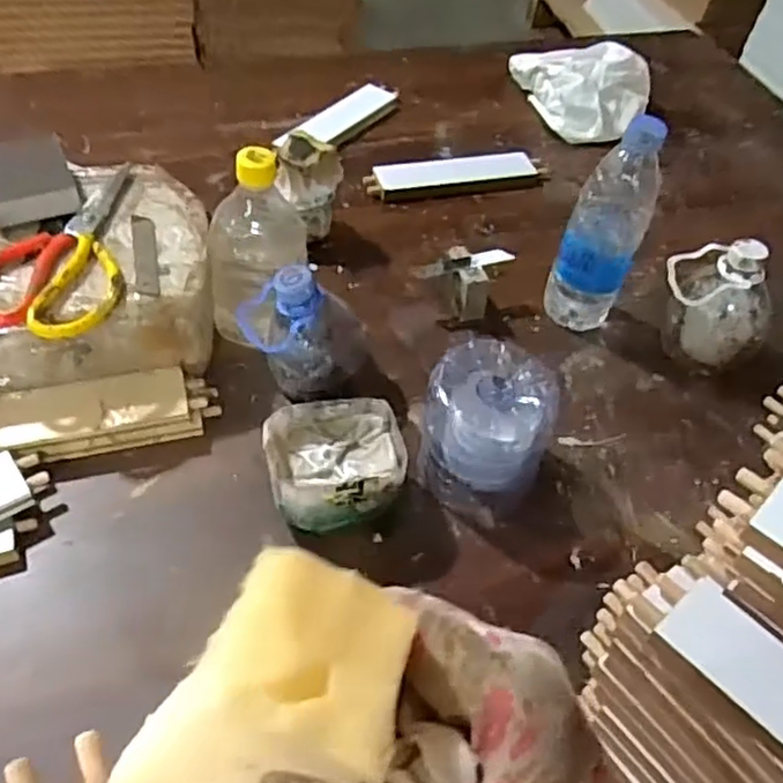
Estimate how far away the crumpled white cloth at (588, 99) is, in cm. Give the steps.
Opposite edges: (511, 78), (650, 79)
Real size ≈ 18.6 cm
Apparent size = √((650 − 511)² + (79 − 78)²) = 139 px
Focal length ≈ 760 px
Depth = focal length × real size ÷ apparent size = 760 × 18.6 ÷ 139 = 101.7 cm
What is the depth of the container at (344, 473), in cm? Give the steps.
Opposite edges: (265, 460), (408, 460)
Real size ≈ 11.0 cm
Apparent size = 408 − 265 = 143 px
Depth = focal length × real size ÷ apparent size = 760 × 11.0 ÷ 143 = 58.5 cm
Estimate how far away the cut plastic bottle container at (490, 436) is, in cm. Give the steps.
Opposite edges: (491, 337), (491, 514)
Real size ≈ 14.0 cm
Apparent size = 514 − 337 = 177 px
Depth = focal length × real size ÷ apparent size = 760 × 14.0 ÷ 177 = 60.1 cm
